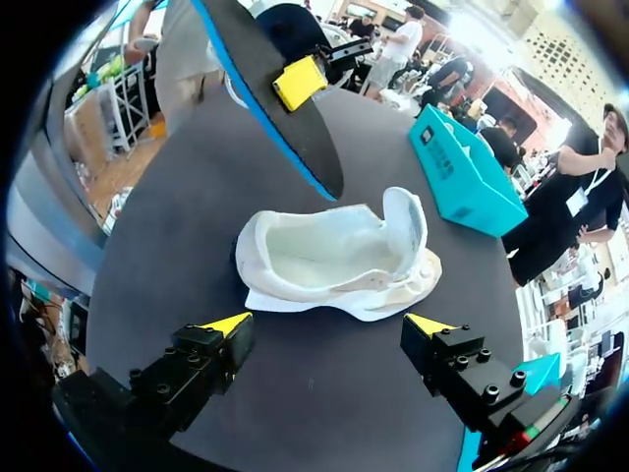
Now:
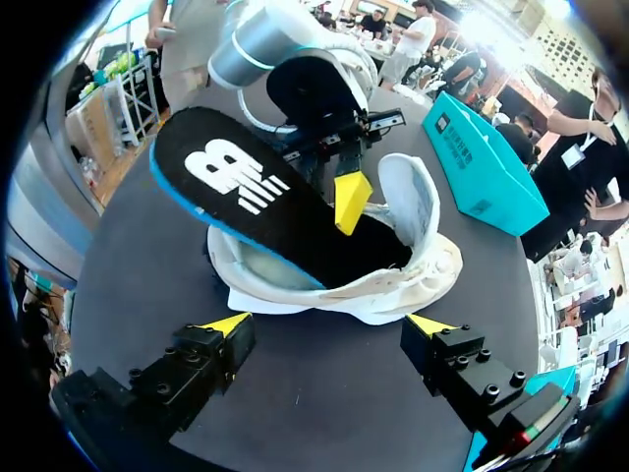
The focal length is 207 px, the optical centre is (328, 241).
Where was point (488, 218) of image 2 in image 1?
[469, 222]
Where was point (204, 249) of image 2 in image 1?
[220, 258]
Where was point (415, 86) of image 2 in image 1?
[401, 89]
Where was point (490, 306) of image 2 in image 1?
[471, 301]
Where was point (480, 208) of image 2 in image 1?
[460, 214]
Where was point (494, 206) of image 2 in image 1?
[475, 211]
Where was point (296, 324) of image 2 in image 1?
[304, 320]
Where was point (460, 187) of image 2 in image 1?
[442, 195]
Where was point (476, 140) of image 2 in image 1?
[457, 153]
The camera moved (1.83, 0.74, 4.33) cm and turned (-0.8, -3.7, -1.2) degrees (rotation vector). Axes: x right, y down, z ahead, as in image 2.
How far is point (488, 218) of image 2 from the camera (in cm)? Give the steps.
Match in image 1: (469, 222)
Lens distortion: too large to triangulate
Depth ≈ 37.3 cm
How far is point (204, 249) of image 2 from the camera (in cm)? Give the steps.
Match in image 1: (220, 258)
Lens distortion: too large to triangulate
Depth ≈ 21.0 cm
